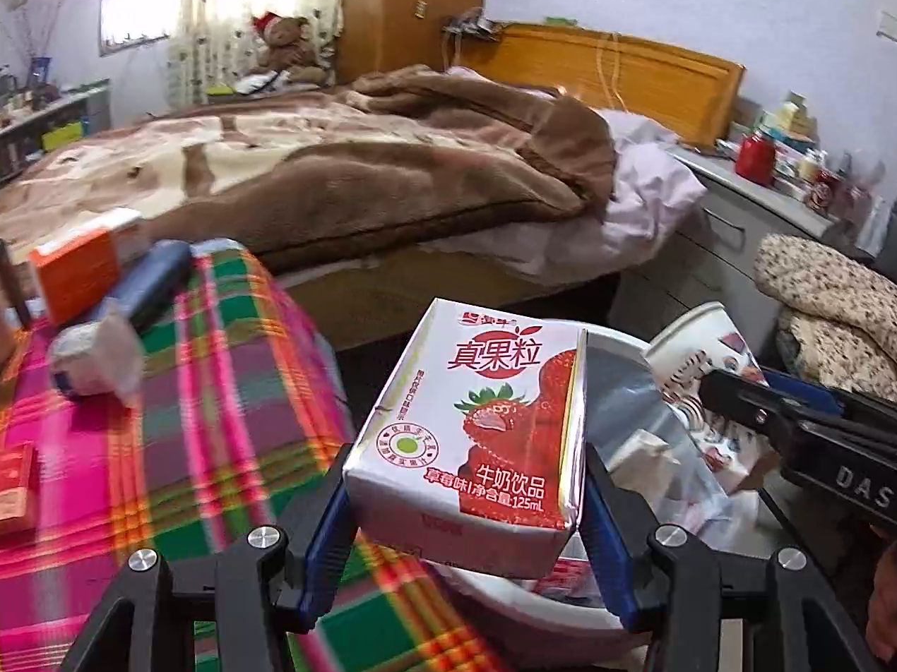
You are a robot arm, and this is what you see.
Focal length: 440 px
(1) Before the grasp: does the strawberry milk carton located at (465, 466) fit within a 4cm grip aperture?
Solution: no
